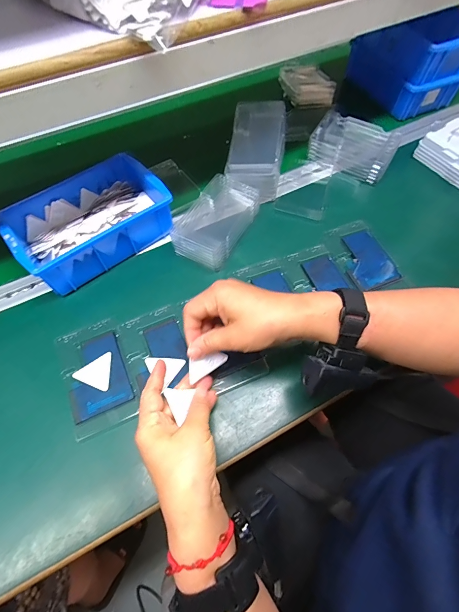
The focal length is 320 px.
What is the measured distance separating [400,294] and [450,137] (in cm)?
38.9

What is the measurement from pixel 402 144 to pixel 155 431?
0.609m

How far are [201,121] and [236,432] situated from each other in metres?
0.580

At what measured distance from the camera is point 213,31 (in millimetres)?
324

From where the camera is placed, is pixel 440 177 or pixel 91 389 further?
pixel 440 177

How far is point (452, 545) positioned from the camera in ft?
0.660

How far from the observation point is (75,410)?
0.352 m

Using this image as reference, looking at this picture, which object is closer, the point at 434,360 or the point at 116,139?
the point at 434,360

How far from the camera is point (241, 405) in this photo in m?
0.358

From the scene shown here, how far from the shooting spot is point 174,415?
1.027 feet

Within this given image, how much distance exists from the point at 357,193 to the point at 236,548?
1.682ft

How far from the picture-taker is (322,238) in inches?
18.23

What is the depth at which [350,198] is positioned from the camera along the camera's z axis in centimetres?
53.0

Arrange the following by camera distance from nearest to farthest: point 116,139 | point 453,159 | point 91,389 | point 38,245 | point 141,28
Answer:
point 141,28
point 91,389
point 38,245
point 453,159
point 116,139

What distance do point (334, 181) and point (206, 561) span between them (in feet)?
1.753

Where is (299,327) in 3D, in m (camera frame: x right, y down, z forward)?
(0.063, 0.019, 0.290)

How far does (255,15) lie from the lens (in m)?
0.330

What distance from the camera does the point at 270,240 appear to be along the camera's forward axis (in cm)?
46.1

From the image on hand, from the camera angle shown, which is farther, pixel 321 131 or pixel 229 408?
pixel 321 131

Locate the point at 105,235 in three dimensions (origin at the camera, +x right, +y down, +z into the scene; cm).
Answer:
(-15.7, -8.9, 40.4)

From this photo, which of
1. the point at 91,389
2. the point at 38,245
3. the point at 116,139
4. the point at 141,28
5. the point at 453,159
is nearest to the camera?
the point at 141,28

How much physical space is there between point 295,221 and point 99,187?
296 mm

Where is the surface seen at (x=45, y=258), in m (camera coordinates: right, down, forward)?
(-0.239, -0.062, 0.416)
